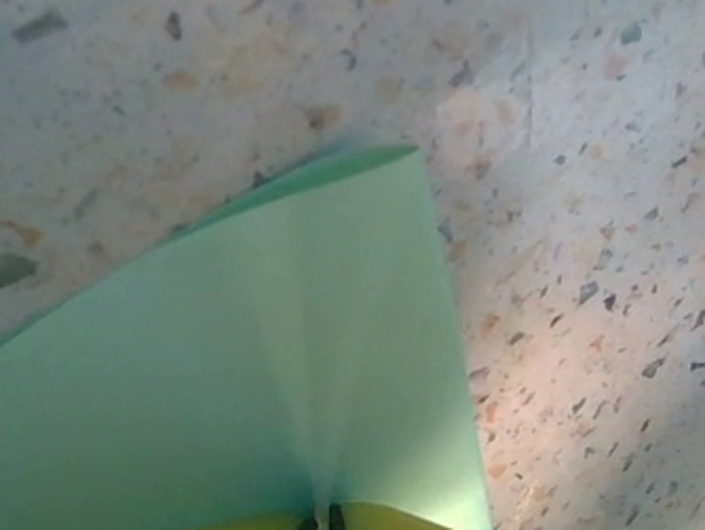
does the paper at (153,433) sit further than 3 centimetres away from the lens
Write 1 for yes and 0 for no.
1
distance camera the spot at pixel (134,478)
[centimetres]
~7.3 centimetres
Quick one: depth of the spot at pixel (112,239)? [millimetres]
~62 millimetres
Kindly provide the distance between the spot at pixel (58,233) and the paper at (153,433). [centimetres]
~2.2 centimetres
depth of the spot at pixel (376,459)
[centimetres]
~9.2 centimetres
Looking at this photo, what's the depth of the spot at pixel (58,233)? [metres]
~0.059 metres
